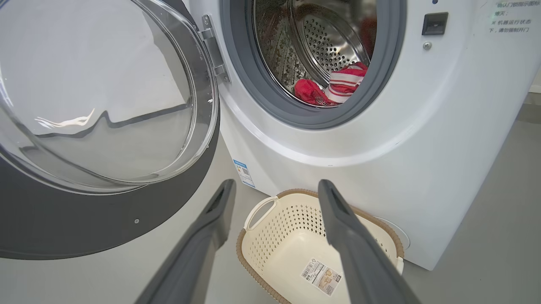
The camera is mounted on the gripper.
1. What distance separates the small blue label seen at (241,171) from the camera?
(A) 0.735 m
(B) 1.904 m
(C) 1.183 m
(A) 0.735 m
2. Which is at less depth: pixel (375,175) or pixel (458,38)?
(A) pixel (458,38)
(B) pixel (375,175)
(A) pixel (458,38)
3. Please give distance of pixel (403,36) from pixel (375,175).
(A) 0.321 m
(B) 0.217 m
(B) 0.217 m
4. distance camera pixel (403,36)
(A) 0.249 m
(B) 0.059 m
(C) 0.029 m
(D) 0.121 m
(A) 0.249 m
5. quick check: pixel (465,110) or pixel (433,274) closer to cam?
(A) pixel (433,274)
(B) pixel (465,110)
(B) pixel (465,110)
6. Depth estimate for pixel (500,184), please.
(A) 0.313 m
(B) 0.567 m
(B) 0.567 m
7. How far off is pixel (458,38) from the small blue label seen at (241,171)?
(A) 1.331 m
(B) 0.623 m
(B) 0.623 m
